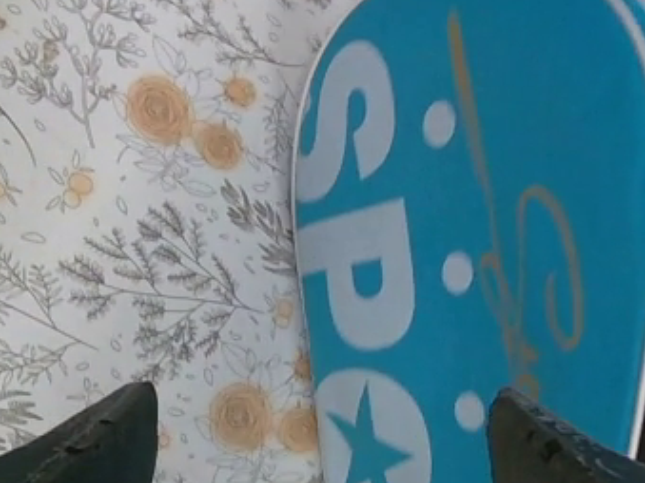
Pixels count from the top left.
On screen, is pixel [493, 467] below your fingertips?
Yes.
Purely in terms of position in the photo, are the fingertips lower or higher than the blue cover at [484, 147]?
Lower.
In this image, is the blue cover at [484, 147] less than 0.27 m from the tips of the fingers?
Yes.
